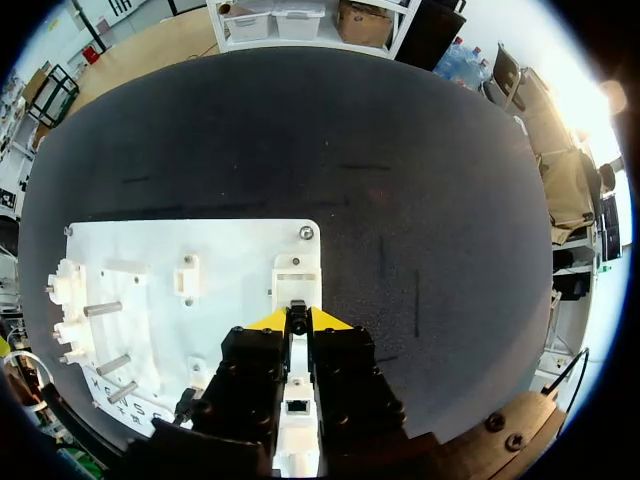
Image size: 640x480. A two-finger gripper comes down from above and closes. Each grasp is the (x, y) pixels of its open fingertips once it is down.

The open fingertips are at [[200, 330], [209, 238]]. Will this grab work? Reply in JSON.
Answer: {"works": false, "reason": "slips"}

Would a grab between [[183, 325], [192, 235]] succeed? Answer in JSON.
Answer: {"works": true}

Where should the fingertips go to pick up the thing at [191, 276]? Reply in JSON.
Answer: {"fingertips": [[169, 274], [209, 277]]}

